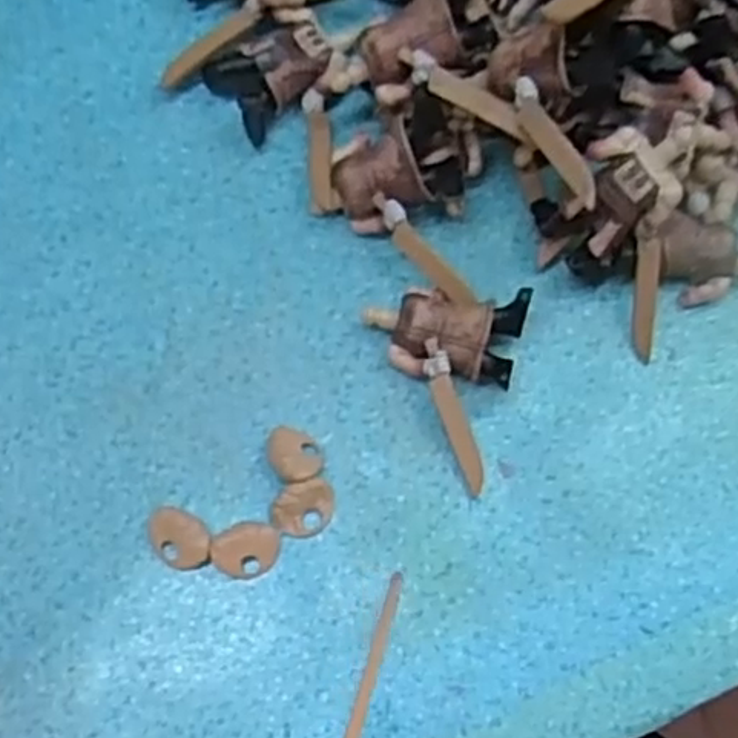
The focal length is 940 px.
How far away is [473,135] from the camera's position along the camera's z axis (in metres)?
0.385

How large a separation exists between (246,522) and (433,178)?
143 millimetres

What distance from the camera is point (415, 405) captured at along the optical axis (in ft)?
1.182

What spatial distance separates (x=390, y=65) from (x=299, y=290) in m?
0.085

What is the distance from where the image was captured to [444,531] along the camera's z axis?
13.47 inches

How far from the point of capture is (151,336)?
0.368 m

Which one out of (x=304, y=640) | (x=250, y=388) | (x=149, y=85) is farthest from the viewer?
(x=149, y=85)

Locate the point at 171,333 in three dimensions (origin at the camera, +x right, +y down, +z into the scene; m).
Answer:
(-0.075, -0.011, 0.368)

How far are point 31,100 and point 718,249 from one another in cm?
27.3

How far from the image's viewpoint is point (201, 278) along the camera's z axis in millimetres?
377

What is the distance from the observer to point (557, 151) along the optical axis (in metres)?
0.338

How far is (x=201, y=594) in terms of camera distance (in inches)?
13.04

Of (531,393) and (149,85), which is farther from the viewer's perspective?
(149,85)

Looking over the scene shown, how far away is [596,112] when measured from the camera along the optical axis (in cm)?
37.0

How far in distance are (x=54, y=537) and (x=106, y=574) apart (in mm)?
25

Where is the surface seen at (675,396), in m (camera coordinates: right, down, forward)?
(0.119, 0.012, 0.366)

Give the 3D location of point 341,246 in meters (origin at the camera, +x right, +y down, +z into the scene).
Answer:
(-0.010, -0.044, 0.383)

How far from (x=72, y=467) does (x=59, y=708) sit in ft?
0.292

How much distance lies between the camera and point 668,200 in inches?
13.61

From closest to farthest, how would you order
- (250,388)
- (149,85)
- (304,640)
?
(304,640) → (250,388) → (149,85)

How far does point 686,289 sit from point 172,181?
0.205 metres

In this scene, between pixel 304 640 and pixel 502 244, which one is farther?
pixel 502 244
